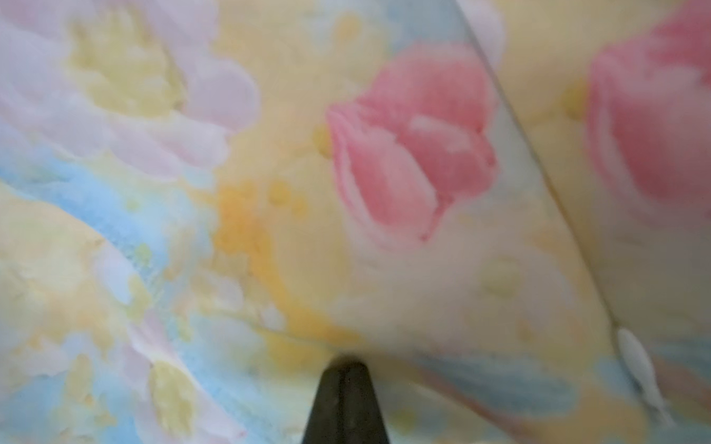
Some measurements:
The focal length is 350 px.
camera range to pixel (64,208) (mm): 100
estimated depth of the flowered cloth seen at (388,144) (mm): 71
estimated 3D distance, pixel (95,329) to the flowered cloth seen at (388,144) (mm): 117
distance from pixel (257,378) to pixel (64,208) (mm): 72
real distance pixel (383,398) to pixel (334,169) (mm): 60
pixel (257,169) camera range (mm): 81
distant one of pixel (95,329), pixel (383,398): pixel (95,329)
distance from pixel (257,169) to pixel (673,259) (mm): 86
